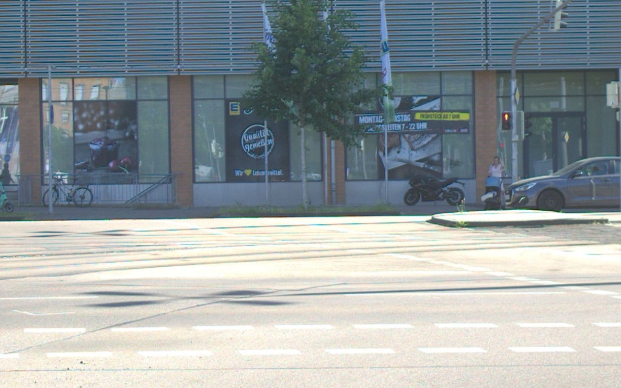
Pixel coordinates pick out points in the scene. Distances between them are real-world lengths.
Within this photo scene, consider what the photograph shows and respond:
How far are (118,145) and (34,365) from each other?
50752 millimetres

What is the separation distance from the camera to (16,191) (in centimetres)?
6422

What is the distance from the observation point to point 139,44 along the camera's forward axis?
62.5m

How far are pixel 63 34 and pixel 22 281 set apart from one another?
4292 centimetres

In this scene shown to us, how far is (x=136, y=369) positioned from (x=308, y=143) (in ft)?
167

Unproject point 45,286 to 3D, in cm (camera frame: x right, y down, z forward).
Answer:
(-291, 101, 1958)

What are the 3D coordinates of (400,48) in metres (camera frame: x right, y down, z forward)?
(3.03, -4.87, 60.63)

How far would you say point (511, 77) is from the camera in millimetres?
62977

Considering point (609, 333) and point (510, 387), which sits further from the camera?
point (609, 333)

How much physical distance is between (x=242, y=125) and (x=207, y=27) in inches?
144

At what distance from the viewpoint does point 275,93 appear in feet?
179

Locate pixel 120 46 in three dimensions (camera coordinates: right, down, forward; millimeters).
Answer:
(-6639, -5107, 62463)

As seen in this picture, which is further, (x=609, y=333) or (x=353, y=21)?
(x=353, y=21)

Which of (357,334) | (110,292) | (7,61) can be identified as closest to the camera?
(357,334)

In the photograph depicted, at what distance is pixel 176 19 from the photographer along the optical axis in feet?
205

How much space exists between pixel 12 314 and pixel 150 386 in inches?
192

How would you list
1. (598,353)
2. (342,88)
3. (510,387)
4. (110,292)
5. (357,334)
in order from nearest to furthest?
(510,387) → (598,353) → (357,334) → (110,292) → (342,88)

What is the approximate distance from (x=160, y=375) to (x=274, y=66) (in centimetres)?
5078

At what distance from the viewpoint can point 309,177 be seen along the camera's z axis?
63065 millimetres

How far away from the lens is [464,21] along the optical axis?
205 feet

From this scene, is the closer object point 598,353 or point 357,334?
point 598,353

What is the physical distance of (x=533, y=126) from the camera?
2157 inches

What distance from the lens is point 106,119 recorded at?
63.2m
